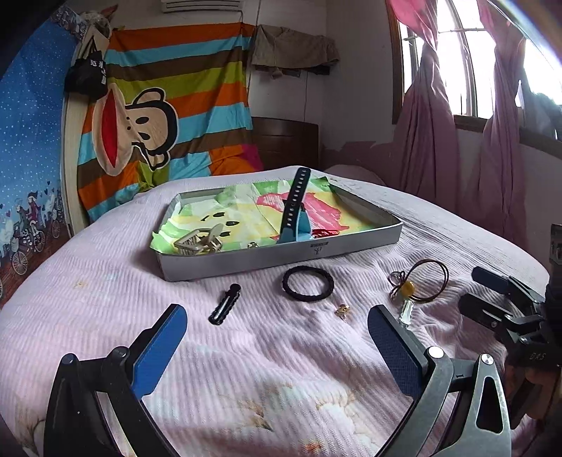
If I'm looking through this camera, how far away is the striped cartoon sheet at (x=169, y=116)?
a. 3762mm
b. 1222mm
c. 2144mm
b
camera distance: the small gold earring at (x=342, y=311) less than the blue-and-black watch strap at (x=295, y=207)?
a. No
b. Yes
b
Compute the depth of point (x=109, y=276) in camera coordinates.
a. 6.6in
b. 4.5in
a
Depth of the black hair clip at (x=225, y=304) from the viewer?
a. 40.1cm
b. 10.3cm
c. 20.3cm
c
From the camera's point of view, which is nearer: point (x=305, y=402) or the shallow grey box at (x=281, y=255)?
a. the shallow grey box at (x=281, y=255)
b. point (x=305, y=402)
b
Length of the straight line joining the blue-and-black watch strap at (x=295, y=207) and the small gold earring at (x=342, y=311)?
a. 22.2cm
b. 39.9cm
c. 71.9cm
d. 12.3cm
d
